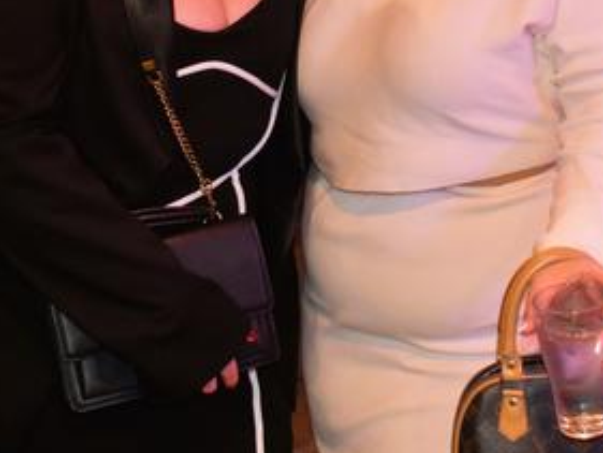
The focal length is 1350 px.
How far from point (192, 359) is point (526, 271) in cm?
42

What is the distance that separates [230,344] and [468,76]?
17.0 inches

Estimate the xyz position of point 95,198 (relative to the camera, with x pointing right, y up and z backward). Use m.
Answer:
(-0.23, 0.03, -1.52)

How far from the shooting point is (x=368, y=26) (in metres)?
1.69

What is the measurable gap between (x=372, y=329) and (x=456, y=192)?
22cm

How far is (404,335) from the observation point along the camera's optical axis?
69.0 inches

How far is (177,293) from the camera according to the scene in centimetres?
155

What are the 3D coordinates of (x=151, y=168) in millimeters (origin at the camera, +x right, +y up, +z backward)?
(-177, 69, -1592)

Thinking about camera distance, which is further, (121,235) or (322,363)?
(322,363)

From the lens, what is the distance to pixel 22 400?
1.61 meters

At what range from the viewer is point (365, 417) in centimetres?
180

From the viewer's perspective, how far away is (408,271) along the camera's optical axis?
1.72 m

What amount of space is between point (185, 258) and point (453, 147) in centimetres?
36

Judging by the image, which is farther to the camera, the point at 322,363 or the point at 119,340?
the point at 322,363

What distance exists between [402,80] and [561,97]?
194 mm

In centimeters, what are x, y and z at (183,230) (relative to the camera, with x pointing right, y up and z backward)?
(-14, 0, -159)

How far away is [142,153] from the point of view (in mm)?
1579

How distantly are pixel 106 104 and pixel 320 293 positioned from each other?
0.44 meters

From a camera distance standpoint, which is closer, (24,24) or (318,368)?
(24,24)

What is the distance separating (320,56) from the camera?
5.62 feet

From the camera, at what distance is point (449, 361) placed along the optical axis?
1.75 m
